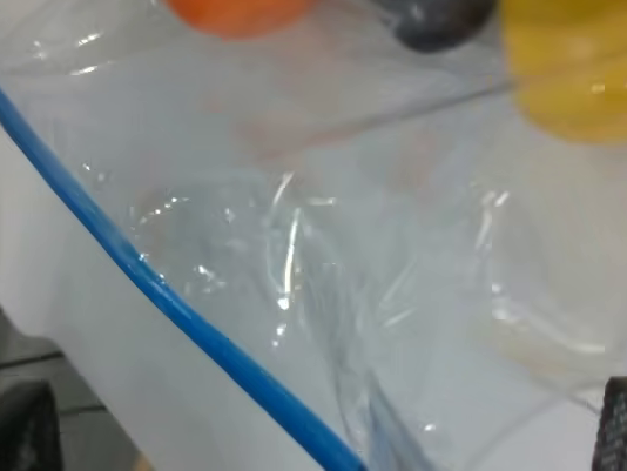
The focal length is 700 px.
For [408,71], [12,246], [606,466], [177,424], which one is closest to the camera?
[606,466]

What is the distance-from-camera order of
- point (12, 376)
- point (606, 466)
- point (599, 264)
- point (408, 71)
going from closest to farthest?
point (606, 466)
point (599, 264)
point (408, 71)
point (12, 376)

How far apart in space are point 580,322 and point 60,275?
40.1 centimetres

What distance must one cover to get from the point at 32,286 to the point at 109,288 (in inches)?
4.73

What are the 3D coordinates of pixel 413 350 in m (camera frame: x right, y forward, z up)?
(0.044, 0.308, -0.050)

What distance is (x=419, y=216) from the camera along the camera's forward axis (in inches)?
12.36

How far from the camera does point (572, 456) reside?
0.838 ft

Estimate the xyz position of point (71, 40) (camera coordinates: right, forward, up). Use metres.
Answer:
(-0.178, 0.525, 0.143)

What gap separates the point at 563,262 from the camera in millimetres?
260

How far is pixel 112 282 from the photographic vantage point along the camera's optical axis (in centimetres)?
48.2

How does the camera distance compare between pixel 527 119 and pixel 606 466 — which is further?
pixel 527 119

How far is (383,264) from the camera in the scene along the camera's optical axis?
1.061 ft

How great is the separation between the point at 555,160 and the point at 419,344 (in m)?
0.096

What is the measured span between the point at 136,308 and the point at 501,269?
0.264 metres

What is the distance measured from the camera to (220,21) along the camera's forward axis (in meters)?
0.400

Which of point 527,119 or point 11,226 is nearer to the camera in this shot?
point 527,119

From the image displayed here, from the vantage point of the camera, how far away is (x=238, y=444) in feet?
1.273

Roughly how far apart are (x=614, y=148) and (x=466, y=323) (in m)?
0.089

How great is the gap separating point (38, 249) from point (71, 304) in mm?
68

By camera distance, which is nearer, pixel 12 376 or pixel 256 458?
pixel 256 458

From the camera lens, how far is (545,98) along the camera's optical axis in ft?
0.870

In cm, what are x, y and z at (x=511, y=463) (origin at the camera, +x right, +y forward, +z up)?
(7.6, 27.2, -8.7)

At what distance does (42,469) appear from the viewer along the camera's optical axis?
110 mm
